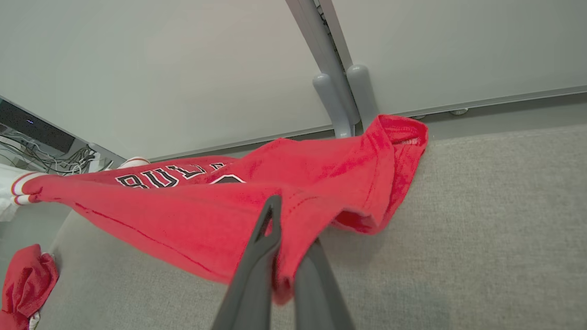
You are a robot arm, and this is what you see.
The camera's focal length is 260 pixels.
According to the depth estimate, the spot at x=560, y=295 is 14.0cm from the camera.
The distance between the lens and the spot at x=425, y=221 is 19.8cm.
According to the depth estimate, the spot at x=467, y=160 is 21.2cm from the camera.
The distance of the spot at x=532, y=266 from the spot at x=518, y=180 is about 6.4cm.
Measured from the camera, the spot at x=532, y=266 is 15.4cm away.
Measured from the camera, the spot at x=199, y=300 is 24.1cm away.
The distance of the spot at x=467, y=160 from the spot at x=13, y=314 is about 64.6cm.
